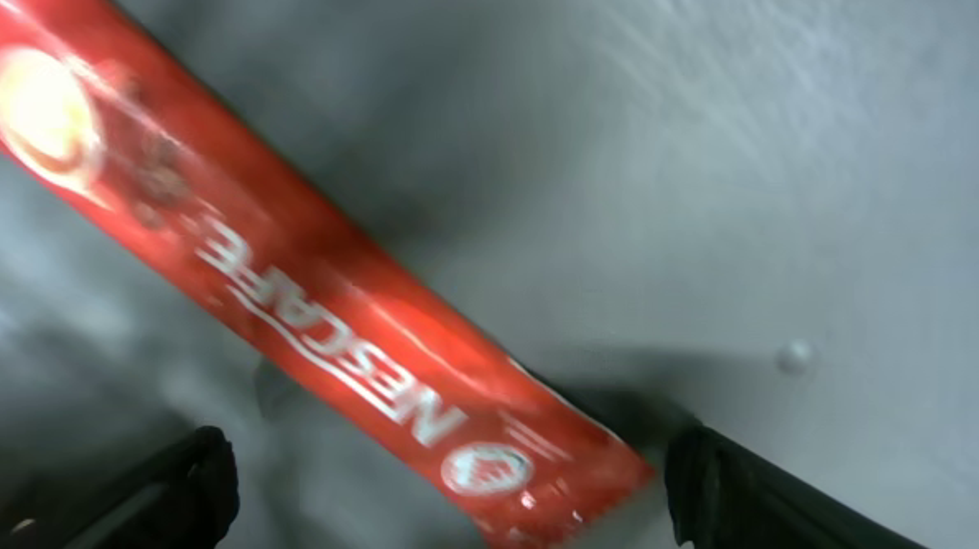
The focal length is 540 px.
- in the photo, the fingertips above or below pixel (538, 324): Below.
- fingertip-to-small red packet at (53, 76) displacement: Left by 5.6 centimetres / up by 6.4 centimetres / forward by 0.8 centimetres.
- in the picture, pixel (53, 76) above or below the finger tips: Above.
